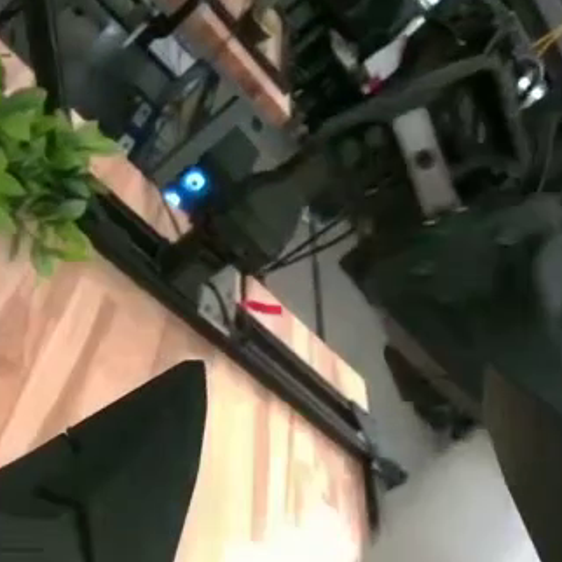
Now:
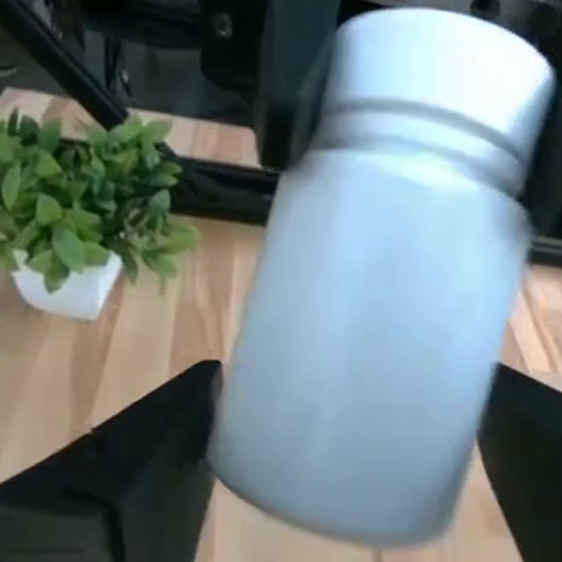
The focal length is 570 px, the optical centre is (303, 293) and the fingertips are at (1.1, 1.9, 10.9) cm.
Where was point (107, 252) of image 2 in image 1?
[11, 226]
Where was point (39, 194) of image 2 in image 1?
out of view
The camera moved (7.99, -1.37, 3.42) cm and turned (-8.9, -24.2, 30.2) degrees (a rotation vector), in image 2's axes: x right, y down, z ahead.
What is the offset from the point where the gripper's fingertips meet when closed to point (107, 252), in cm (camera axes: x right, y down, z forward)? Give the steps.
Match in image 1: (11, 226)
Lens distortion: small
Corrected for the turn = (11, 226) rotated by (8.9, 24.2, -30.2) degrees = (247, 233)
Parallax in x = 247 − 107 = 140 px
Pixels from centre = 247 − 303 = -56 px
Depth = (focal length × move right − pixels from centre × move ahead) ÷ parallax = (570 × 7.99 − (-56) × 3.42) ÷ 140 = (4554.3 − (-191.52)) ÷ 140 = 4745.82 ÷ 140 = 33.9 cm
Right of the camera = (x − centre x) × depth ÷ focal length = (107 − 303) × 33.9 ÷ 570 = -11.7 cm
Down from the camera = (y − centre y) × depth ÷ focal length = (252 − 293) × 33.9 ÷ 570 = -2.4 cm
From the fingertips = (right, down, depth) − fingertips = (-11.7, -2.4, 33.9) − (1.1, 1.9, 10.9) = (-12.8, -4.3, 23.0) cm
Between the fingers? no
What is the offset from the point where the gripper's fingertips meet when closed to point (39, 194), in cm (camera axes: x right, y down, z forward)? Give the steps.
Match in image 1: out of view, so can't triangulate
Estimated depth ≈ 30.2 cm
Right of the camera = (x − centre x) × depth ÷ focal length = (39 − 303) × 30.2 ÷ 570 = -14.0 cm
Down from the camera = (y − centre y) × depth ÷ focal length = (194 − 293) × 30.2 ÷ 570 = -5.2 cm
From the fingertips = (right, down, depth) − fingertips = (-14.0, -5.2, 30.2) − (1.1, 1.9, 10.9) = (-15.1, -7.1, 19.3) cm
Between the fingers? no
